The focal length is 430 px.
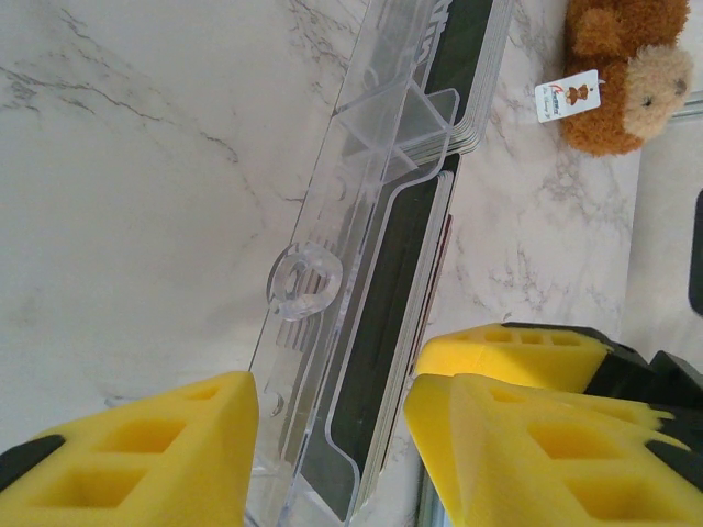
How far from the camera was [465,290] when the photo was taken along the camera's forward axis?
311 mm

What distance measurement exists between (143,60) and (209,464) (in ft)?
0.455

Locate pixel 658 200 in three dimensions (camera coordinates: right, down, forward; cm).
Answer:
(52.8, -10.5, 72.9)

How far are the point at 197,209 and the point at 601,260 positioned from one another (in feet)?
1.809

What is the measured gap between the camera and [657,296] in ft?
2.309

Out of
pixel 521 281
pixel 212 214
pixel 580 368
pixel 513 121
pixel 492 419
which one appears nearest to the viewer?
pixel 492 419

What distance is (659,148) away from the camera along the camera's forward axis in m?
0.742

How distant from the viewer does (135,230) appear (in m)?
0.148

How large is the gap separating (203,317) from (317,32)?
14.0 centimetres

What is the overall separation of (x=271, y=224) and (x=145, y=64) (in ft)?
0.249

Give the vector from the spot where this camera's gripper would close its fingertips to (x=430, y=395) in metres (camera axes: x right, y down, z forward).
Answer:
(0.022, 0.008, 0.027)

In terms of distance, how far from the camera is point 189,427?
2.63 inches

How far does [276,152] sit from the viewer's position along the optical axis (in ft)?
0.617

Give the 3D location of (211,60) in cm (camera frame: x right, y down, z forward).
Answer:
(-5.3, -7.7, 16.5)

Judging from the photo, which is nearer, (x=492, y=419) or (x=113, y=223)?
(x=492, y=419)

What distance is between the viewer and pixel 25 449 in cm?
6.0

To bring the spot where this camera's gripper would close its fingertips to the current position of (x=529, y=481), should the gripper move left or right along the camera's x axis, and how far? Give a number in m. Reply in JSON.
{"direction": "right", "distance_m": 0.022}

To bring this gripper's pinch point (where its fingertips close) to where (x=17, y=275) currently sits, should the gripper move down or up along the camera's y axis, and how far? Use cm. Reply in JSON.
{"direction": "up", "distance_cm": 2.6}

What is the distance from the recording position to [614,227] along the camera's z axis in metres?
0.596

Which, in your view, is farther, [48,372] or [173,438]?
[48,372]

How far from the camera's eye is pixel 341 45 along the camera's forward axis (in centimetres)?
21.1

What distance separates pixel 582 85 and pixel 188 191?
360mm

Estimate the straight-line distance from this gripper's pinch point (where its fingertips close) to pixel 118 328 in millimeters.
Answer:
96

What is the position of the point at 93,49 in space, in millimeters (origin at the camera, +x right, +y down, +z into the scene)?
(-82, -68, 136)

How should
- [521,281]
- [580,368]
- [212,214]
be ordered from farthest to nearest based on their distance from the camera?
[521,281] > [212,214] > [580,368]

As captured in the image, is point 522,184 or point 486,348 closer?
point 486,348

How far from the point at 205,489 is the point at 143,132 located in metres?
0.126
